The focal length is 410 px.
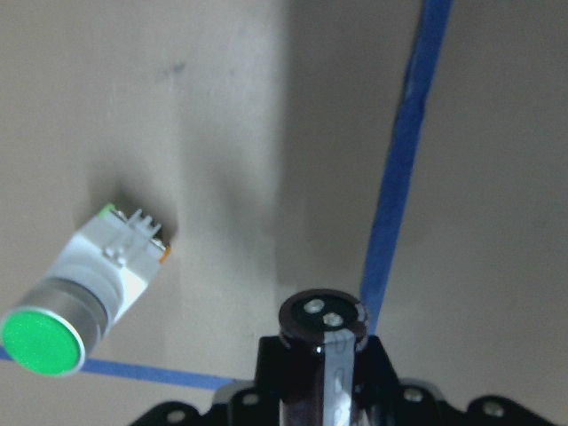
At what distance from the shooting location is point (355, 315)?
0.141 metres

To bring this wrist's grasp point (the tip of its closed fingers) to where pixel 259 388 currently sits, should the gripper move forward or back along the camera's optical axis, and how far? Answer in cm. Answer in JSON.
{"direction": "back", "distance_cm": 4.1}

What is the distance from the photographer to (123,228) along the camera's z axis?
0.164 m

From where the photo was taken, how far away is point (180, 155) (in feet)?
0.537

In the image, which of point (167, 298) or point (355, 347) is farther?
point (167, 298)

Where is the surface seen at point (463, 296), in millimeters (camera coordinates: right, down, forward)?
(76, 37, 179)

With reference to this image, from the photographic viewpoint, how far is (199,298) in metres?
0.189

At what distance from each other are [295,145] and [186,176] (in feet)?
0.151

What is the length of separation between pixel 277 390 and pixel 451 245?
3.67 inches

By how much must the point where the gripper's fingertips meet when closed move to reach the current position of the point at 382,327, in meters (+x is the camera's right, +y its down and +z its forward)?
(0.032, -0.006, 0.027)

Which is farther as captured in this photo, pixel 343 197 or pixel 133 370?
pixel 133 370

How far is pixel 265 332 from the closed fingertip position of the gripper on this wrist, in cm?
4.0

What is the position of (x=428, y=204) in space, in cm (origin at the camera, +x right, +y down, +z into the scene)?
(5.6, -0.3, 16.4)

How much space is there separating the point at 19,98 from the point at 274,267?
0.398 feet

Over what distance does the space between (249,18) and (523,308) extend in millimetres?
164

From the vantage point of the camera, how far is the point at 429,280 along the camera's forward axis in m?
0.176

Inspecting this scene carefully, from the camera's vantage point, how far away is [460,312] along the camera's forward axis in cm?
18.2

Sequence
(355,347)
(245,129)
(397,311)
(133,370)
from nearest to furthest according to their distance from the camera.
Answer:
(355,347), (245,129), (397,311), (133,370)

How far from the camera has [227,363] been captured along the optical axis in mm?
203

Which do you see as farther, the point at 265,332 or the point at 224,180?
the point at 265,332

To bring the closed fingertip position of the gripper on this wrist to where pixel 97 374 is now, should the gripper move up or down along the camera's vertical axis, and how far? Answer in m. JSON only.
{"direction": "down", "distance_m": 0.024}

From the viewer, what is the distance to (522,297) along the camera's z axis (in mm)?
177

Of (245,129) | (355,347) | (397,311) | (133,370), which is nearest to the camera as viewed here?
(355,347)

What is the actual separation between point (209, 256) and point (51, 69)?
0.311ft

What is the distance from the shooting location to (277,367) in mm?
135

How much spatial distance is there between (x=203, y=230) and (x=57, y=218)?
6.4cm

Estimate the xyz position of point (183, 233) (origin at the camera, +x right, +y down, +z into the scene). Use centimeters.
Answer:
(-4.5, 0.9, 17.7)
